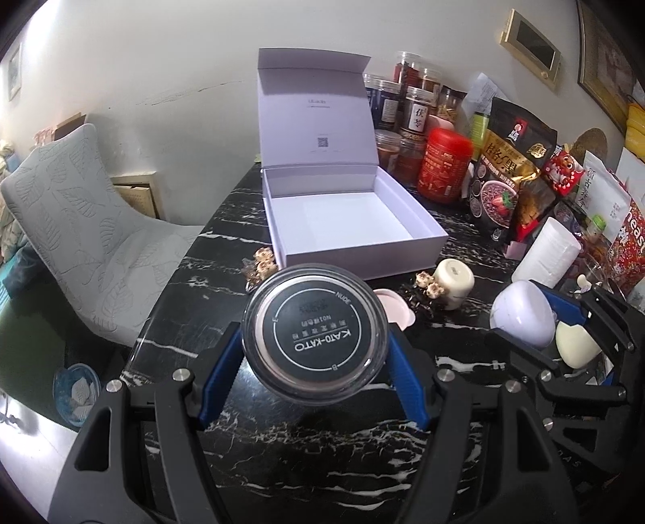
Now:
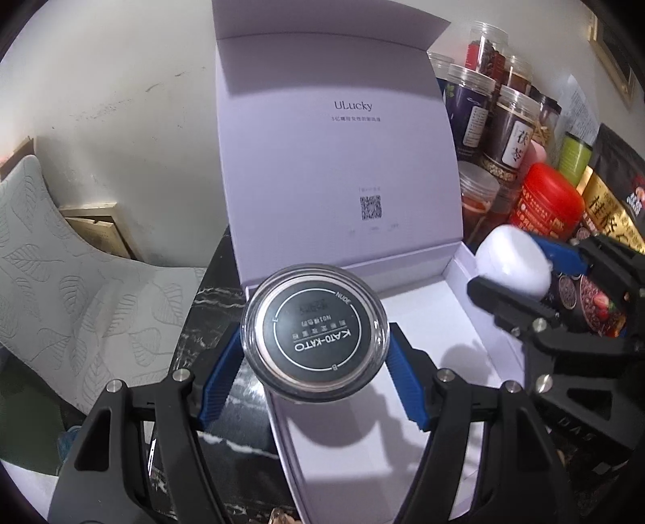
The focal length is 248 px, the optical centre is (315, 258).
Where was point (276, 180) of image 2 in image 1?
[281, 128]
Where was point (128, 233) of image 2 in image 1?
[159, 197]
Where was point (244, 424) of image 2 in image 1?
[252, 231]
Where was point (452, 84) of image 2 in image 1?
[374, 90]
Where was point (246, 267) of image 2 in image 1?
[265, 160]
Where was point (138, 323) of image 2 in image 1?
[161, 258]
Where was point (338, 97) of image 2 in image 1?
[310, 97]
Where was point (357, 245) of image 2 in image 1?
[316, 157]
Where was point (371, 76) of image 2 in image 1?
[327, 88]
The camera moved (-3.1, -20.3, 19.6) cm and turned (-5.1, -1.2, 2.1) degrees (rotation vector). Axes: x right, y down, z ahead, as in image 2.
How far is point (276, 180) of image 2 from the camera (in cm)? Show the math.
Same point in image 1: (281, 128)
Lens distortion: too large to triangulate
Depth by eye ≈ 17.5 cm
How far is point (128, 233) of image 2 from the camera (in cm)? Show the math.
Same point in image 1: (159, 197)
Lens distortion: too large to triangulate
Depth by eye ≈ 58.3 cm
